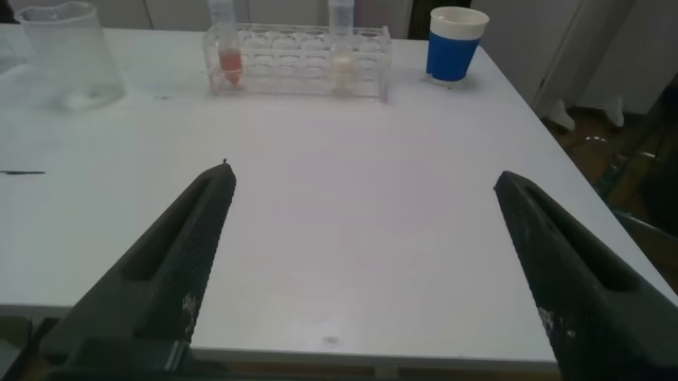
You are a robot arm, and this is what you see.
**Question:** Depth of the spot at pixel [595, 204] from the viewer (inches)?
**Answer:** 13.1

**Question:** what is distance of the spot at pixel [23, 66] to the camera
(in inches)
**Answer:** 20.2

**Question:** Say the depth of the spot at pixel [494, 236]. (in inches)
**Answer:** 11.8

**Question:** The spot at pixel [558, 336] further away than the spot at pixel [270, 21]?
**Answer:** No.

